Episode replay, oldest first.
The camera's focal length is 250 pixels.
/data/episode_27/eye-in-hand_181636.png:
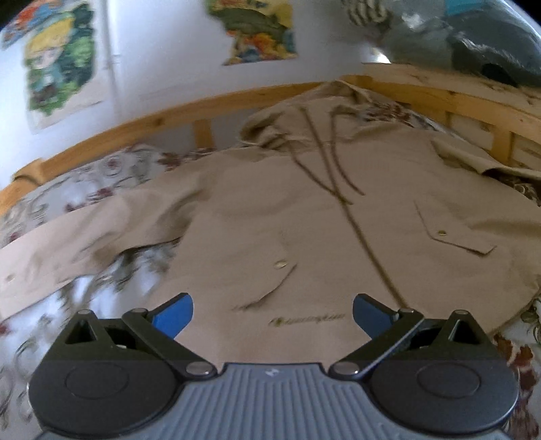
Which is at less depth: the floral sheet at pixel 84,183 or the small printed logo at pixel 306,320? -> The small printed logo
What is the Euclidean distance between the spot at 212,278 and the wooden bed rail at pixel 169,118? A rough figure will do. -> About 48 centimeters
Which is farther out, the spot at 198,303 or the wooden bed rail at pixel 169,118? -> The wooden bed rail at pixel 169,118
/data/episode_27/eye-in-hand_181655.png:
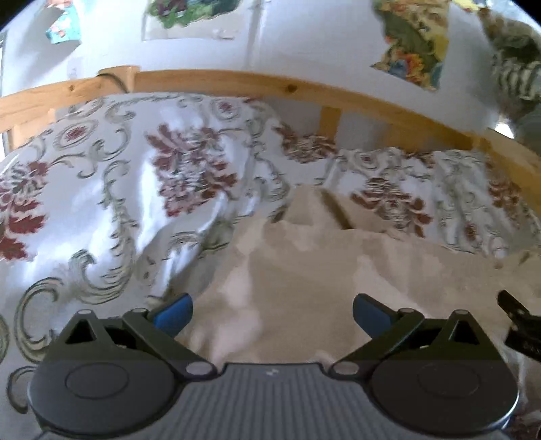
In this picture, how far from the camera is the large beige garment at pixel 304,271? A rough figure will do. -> About 27 centimeters
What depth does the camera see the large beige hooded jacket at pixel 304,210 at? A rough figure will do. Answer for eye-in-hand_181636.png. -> About 44 centimeters
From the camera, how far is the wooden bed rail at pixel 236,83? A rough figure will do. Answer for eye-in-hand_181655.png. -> About 50 centimeters
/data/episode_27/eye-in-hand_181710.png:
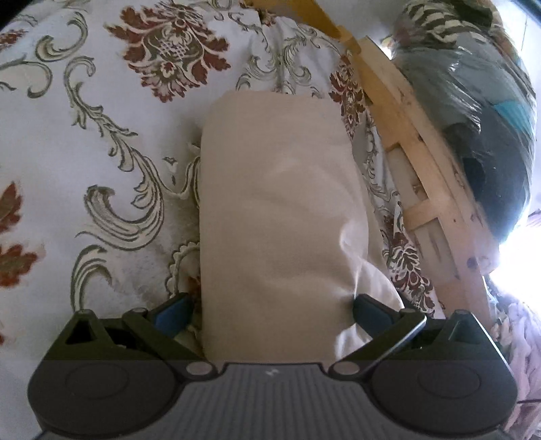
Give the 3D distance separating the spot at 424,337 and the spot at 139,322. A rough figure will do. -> About 11 centimeters
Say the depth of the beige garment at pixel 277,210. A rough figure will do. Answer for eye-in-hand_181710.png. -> About 15 centimeters
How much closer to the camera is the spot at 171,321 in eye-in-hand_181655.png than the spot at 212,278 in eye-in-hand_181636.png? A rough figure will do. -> 22 centimeters
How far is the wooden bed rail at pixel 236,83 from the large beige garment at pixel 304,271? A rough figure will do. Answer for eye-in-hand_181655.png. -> About 47 centimeters
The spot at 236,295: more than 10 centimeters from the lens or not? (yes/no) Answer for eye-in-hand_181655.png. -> Yes
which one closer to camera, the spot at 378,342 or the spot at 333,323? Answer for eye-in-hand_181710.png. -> The spot at 378,342
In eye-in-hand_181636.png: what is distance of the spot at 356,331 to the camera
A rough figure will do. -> About 23 centimeters
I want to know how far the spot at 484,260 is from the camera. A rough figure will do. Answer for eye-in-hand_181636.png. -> About 24 centimeters
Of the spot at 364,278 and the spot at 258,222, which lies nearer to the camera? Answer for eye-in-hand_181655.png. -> The spot at 364,278
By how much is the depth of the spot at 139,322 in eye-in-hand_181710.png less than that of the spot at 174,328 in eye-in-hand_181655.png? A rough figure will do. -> 3 centimeters
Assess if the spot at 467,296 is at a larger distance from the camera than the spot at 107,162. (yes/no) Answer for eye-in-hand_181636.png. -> No
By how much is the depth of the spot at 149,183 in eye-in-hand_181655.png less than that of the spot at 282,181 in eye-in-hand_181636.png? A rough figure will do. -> 21 centimeters
